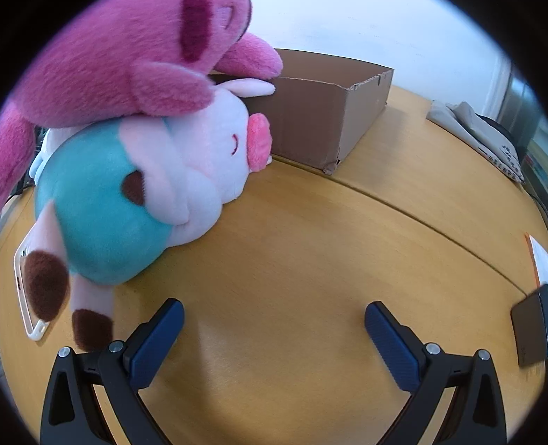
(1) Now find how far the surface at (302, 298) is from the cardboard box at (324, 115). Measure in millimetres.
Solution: 144 millimetres
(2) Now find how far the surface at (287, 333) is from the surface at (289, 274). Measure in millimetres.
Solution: 36 millimetres
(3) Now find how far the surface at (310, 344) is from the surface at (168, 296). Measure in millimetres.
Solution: 87 millimetres
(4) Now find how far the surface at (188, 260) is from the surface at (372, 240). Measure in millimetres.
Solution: 126 millimetres
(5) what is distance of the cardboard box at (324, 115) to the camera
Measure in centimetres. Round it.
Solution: 16 centimetres
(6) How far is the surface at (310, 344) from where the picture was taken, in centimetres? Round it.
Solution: 10 centimetres
